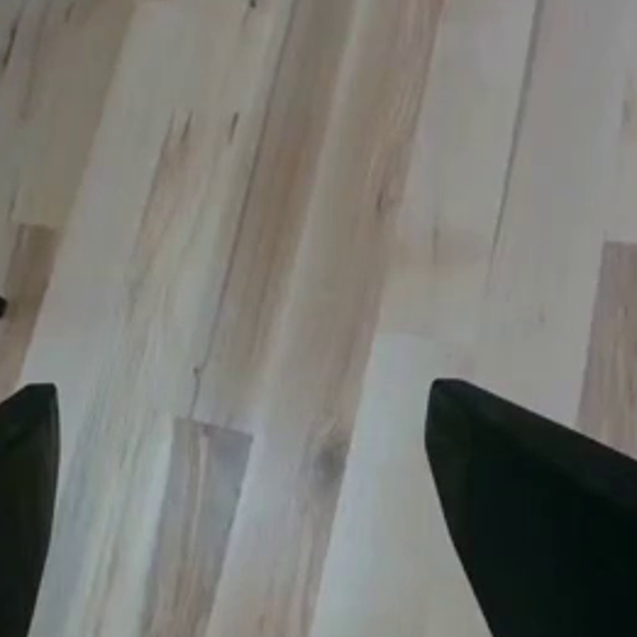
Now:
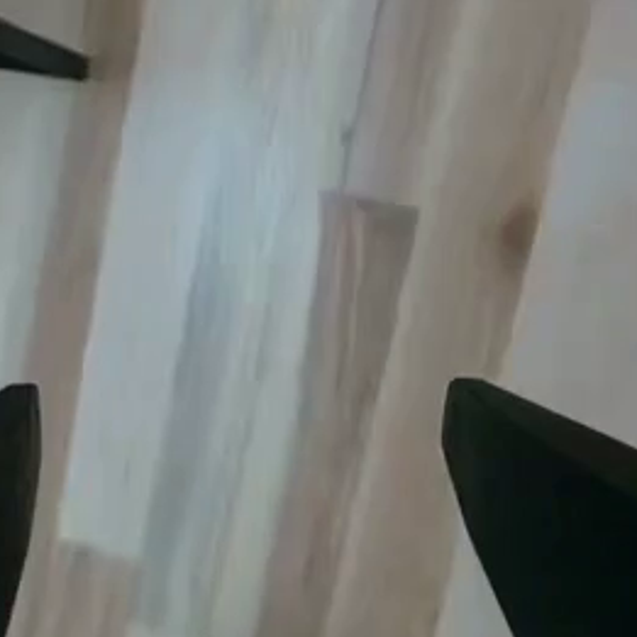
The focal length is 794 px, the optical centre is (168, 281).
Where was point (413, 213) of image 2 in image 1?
[248, 439]
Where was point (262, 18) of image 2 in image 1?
[140, 276]
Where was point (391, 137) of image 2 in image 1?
[232, 373]
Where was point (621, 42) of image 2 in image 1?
[407, 305]
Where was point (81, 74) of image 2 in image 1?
[0, 312]
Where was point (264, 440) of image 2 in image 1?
out of view
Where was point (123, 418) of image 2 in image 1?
out of view
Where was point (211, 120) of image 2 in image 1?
[94, 353]
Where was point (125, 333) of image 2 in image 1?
hidden
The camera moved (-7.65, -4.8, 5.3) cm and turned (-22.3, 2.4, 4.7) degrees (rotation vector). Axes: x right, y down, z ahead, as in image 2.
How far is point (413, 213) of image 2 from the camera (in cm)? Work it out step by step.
In image 1: (248, 439)
Lens distortion: small
With the camera's turn undone = (248, 439) rotated by (22.3, -2.4, -4.7) degrees = (214, 121)
Shift in x = 214 − 413 = -199 px
Pixels from centre = 214 − 168 = 46 px
Depth = (focal length × move right − pixels from centre × move ahead) / shift = (794 × (-7.65) − 46 × 5.3) / (-199) = (-6074.1 − 243.8) / (-199) = -6317.9 / (-199) = 31.7 cm
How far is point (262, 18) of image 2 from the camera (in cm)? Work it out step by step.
In image 1: (140, 276)
Lens distortion: small
With the camera's turn undone = (140, 276) rotated by (22.3, -2.4, -4.7) degrees = (89, -46)
Shift in x = 89 − 262 = -173 px
Pixels from centre = 89 − 168 = -79 px
Depth = (focal length × move right − pixels from centre × move ahead) / shift = (794 × (-7.65) − (-79) × 5.3) / (-173) = (-6074.1 − (-418.7)) / (-173) = -5655.4 / (-173) = 32.7 cm
